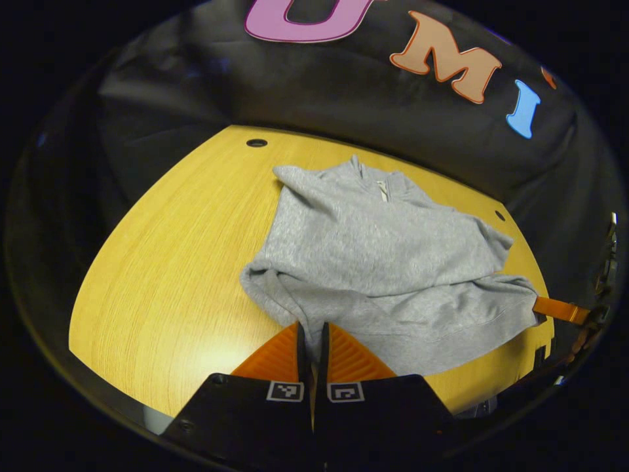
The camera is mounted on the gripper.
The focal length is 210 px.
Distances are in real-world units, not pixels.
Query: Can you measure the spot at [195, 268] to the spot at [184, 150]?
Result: 0.470 m
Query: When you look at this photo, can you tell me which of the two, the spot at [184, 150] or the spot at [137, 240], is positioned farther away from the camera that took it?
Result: The spot at [184, 150]
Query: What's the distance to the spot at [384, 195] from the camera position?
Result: 0.386 m
